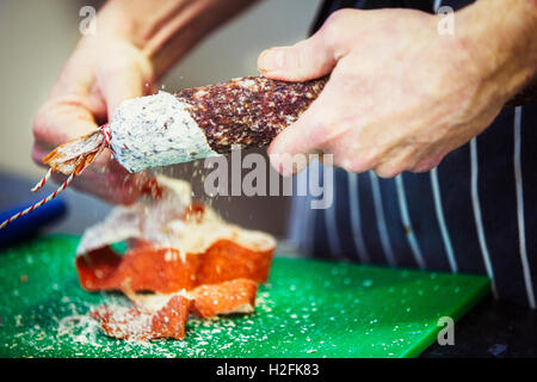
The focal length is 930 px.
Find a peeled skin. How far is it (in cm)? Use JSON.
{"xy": [171, 264], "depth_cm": 79.2}
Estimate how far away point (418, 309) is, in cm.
75.6
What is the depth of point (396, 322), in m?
0.728
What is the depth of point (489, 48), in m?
0.643
